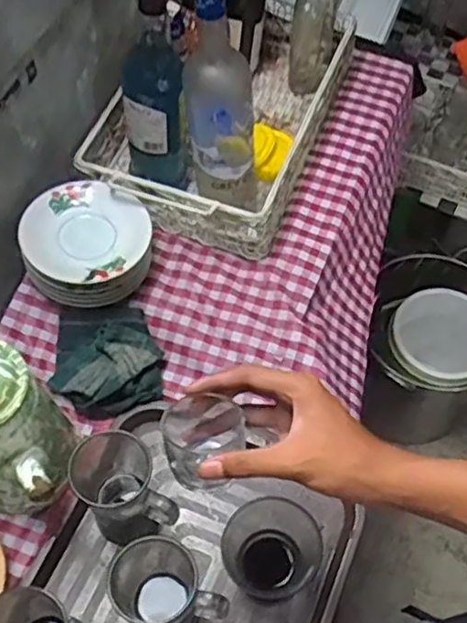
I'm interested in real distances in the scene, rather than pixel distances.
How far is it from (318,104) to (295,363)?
346 millimetres

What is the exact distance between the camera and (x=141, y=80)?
78.5 cm

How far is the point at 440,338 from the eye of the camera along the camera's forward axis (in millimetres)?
1433

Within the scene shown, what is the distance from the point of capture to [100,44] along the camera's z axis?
0.91 meters

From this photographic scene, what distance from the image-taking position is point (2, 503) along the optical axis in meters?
0.69

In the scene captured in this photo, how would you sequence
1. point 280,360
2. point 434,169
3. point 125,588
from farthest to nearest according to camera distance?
point 434,169
point 280,360
point 125,588

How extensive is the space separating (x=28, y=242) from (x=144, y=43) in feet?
0.84

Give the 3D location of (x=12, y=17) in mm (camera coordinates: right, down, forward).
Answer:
(-222, -293, 723)

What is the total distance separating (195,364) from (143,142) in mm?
277

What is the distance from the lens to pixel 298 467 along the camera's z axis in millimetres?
421

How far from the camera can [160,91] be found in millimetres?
793

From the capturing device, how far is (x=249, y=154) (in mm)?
847

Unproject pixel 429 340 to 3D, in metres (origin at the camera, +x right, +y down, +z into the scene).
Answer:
(0.428, 0.064, 1.439)

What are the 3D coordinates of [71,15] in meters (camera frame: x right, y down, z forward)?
(-0.183, -0.335, 0.813)

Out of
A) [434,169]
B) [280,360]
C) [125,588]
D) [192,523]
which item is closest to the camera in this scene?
[125,588]

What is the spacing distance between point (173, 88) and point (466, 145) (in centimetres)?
80.5

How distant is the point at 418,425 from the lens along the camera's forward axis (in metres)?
1.57

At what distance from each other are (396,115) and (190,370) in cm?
52.2

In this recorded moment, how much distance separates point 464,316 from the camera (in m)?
1.40

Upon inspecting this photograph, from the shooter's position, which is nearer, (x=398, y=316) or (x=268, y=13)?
(x=268, y=13)

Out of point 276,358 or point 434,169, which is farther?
point 434,169

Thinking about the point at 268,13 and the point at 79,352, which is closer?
the point at 79,352

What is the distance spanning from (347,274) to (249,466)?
1.774 feet
